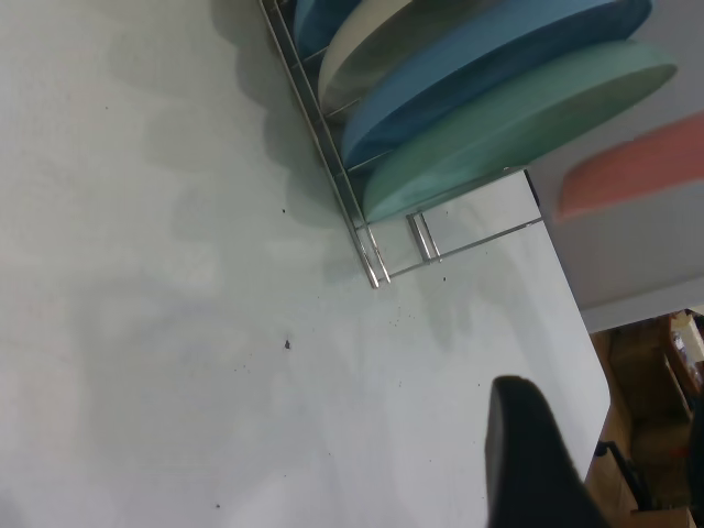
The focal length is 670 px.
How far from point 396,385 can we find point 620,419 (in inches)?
140.51

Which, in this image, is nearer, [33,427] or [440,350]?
[33,427]

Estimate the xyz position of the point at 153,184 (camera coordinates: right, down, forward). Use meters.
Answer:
(-0.090, -0.038, 0.295)

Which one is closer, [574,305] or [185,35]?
[185,35]

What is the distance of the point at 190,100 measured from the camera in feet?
1.087

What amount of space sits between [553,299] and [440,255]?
27.0 centimetres

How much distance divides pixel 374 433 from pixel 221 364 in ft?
0.367

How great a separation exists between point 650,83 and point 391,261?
196 mm

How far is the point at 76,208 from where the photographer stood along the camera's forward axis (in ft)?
0.853

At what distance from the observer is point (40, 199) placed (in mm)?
249

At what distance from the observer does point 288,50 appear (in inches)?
16.13

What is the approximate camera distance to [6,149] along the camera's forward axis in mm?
244

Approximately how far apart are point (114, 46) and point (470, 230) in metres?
0.340

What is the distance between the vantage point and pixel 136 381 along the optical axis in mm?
258

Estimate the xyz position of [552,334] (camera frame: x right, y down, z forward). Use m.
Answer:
(0.187, 0.061, 0.655)

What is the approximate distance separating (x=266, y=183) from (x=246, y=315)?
8.1 cm

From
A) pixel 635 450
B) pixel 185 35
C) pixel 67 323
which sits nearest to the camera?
pixel 67 323

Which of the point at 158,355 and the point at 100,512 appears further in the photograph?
the point at 158,355

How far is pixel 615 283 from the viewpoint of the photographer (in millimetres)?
1396

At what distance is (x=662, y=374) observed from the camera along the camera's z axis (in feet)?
12.015

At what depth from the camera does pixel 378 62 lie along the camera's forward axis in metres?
0.361

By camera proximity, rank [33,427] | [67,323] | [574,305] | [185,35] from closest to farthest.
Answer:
1. [33,427]
2. [67,323]
3. [185,35]
4. [574,305]

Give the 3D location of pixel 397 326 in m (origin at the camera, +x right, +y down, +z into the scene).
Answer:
(0.024, 0.034, 0.424)
